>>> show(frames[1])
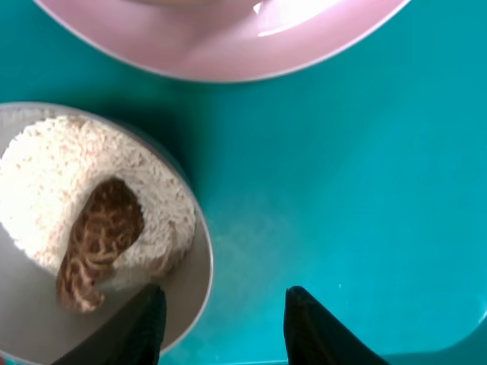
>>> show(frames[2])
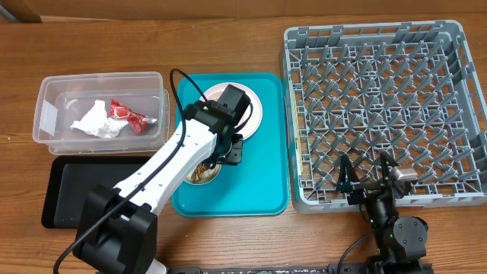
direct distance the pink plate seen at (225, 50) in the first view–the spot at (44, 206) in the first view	10.9 centimeters
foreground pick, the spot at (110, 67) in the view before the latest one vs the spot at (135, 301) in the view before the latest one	the spot at (135, 301) in the view before the latest one
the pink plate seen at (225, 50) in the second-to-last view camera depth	12.8 centimeters
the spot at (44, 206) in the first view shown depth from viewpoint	14.9 centimeters
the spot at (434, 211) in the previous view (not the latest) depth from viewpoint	17.8 centimeters
